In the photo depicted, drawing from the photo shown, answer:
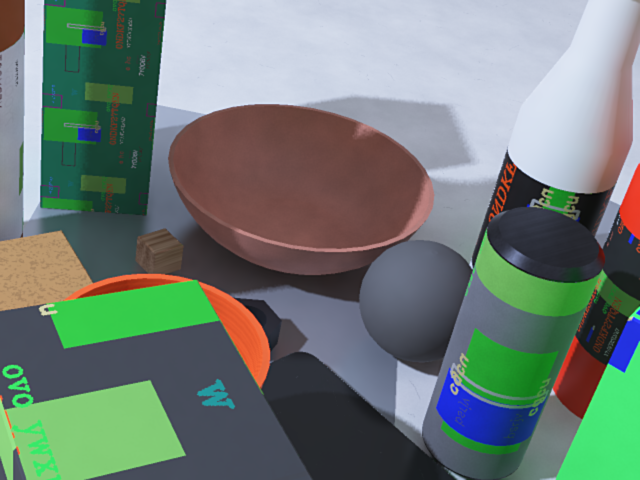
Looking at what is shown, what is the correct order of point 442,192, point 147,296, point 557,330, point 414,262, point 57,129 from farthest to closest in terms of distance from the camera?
point 442,192
point 57,129
point 414,262
point 557,330
point 147,296

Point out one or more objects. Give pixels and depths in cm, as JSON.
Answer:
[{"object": "ball", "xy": [414, 299], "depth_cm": 53.0}, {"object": "can", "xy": [510, 340], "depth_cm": 45.3}]

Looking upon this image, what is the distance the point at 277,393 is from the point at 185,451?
256 millimetres

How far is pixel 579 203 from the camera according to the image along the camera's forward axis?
0.53 metres

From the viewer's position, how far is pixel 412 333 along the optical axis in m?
0.53

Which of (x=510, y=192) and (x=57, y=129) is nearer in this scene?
(x=510, y=192)

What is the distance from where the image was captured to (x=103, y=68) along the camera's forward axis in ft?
1.89

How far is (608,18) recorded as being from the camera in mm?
488

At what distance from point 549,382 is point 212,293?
0.16 meters

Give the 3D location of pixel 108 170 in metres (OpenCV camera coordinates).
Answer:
(-0.127, -0.042, 0.617)

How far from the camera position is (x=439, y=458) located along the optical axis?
50.7 centimetres

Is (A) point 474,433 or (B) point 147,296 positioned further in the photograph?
(A) point 474,433

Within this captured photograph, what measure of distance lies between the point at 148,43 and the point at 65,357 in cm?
31.8

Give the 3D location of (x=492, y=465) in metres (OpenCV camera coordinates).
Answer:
(0.084, 0.109, 0.498)

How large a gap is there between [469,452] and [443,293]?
3.29 inches

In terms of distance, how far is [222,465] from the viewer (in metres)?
0.27

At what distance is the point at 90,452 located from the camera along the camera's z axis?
26.1cm

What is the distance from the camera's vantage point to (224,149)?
670 mm
